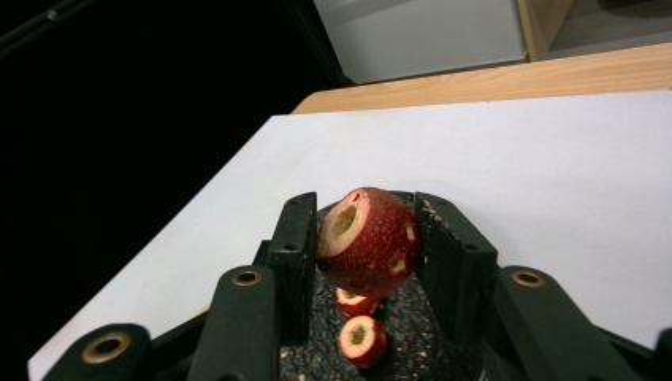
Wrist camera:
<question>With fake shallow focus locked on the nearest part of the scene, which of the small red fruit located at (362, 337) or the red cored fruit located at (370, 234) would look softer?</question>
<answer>the small red fruit</answer>
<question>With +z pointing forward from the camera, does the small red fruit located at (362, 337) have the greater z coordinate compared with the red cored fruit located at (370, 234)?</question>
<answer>yes</answer>
